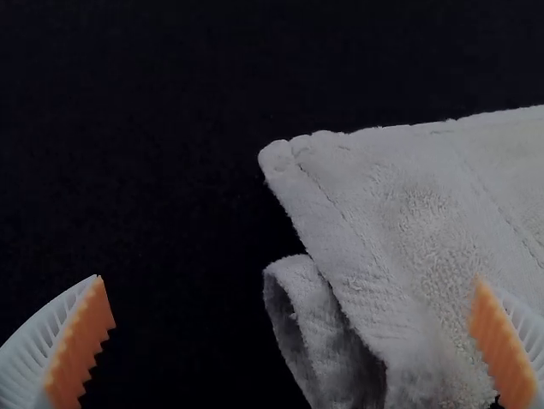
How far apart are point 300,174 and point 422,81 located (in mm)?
103

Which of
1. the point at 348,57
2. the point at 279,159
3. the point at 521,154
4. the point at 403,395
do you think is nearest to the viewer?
the point at 403,395

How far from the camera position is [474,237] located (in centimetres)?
14.2

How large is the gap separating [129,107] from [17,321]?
3.98 inches

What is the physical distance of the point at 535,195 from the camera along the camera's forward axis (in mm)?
165

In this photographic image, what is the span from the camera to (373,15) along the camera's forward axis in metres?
0.236

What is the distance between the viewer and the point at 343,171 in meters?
0.153

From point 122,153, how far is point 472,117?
0.516 feet

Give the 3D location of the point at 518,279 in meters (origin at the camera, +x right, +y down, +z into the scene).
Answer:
(0.080, 0.024, 0.134)

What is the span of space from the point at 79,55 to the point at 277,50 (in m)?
0.099

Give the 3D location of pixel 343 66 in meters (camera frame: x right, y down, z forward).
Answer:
(0.033, -0.065, 0.212)

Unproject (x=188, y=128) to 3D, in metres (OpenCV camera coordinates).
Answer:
(-0.034, -0.031, 0.187)

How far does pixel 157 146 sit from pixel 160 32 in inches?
2.79

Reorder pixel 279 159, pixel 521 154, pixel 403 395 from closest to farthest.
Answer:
pixel 403 395 < pixel 279 159 < pixel 521 154

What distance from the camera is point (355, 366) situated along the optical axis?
4.30 inches

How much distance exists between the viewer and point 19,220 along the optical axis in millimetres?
160

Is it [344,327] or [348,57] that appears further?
[348,57]

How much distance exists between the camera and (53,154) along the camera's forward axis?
176mm

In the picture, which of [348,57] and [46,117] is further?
[348,57]

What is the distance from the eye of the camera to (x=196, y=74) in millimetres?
202

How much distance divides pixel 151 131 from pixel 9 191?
0.220 ft

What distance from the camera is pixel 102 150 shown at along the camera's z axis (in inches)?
7.04
